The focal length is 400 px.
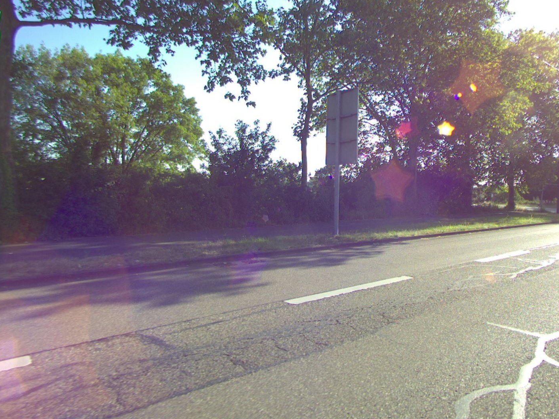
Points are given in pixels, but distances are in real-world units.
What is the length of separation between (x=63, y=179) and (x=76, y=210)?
3.05 feet

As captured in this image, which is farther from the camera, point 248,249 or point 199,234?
point 199,234

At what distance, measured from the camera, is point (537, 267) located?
8216mm

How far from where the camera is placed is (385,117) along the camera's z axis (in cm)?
2597

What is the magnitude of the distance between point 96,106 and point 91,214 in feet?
113

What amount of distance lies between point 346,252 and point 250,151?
1115 centimetres

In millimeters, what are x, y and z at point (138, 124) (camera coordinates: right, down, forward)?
(-17492, -10242, 49339)

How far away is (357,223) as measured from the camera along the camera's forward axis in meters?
18.5

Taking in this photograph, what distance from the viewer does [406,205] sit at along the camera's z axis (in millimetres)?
26419

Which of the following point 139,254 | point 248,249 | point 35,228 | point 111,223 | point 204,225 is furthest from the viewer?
point 204,225

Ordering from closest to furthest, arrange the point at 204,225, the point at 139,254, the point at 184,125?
the point at 139,254 < the point at 204,225 < the point at 184,125

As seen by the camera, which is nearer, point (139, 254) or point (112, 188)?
point (139, 254)

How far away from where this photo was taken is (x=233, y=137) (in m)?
20.6

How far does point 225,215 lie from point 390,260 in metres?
8.16

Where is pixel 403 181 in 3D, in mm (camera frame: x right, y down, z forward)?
(8747, -1905, 27480)

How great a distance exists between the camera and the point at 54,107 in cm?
4356

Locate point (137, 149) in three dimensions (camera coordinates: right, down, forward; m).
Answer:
(-17.55, -7.19, 49.46)

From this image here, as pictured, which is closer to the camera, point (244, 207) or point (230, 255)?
point (230, 255)

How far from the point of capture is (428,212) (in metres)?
28.2

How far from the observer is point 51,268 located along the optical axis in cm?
729

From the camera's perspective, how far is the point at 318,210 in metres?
19.6

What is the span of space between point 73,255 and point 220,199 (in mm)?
7548

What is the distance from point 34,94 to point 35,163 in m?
35.3
